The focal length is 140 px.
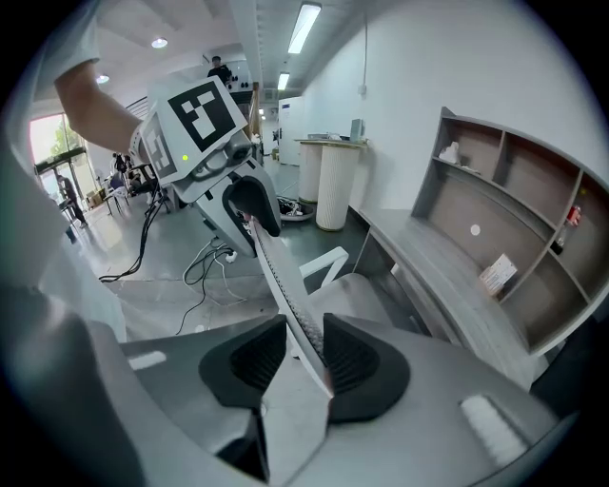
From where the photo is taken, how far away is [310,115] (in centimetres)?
247.6

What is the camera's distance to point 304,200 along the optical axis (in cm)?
181.8

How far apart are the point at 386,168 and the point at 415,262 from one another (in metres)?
0.880

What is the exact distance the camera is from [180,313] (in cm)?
84.3

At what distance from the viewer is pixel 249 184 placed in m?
0.172

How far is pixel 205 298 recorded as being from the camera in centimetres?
90.1

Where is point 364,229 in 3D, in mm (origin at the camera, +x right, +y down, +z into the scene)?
(594, -133, 1340)

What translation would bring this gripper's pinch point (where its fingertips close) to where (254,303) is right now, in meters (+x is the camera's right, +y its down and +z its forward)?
(-0.363, 0.400, 0.890)

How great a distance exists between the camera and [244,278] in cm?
85.6

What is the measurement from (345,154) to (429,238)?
0.760m

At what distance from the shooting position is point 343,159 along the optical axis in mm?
925

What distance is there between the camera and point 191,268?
2.838 feet

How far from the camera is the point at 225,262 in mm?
934

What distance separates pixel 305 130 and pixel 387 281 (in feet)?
12.117

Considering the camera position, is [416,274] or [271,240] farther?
[416,274]

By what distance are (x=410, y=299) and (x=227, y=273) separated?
3.848ft

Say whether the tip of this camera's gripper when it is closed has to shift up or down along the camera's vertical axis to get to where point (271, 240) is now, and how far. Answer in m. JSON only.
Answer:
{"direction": "up", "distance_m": 0.057}

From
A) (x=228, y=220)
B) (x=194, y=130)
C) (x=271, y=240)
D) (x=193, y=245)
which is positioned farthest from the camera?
(x=193, y=245)

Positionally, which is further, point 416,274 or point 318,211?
point 318,211

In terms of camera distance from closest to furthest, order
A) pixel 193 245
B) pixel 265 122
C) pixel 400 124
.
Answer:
pixel 400 124, pixel 193 245, pixel 265 122

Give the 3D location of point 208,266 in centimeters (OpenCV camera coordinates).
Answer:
(-66.2, 16.4, 88.9)

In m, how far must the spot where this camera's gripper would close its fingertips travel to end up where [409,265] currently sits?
0.481

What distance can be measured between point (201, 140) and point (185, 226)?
5.564 ft

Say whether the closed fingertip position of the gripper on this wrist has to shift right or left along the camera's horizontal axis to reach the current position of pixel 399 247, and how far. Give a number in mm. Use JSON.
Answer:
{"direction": "right", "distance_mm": 355}

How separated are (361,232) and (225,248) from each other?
1178mm

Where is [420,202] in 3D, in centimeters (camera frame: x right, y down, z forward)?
(62.9, -22.4, 64.1)

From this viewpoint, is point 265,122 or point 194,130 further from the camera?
point 265,122
